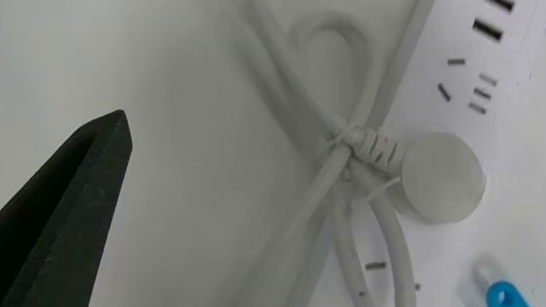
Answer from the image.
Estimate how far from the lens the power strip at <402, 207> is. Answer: 23.9cm
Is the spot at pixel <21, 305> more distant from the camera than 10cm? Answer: nope
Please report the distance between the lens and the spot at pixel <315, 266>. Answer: 24.2cm
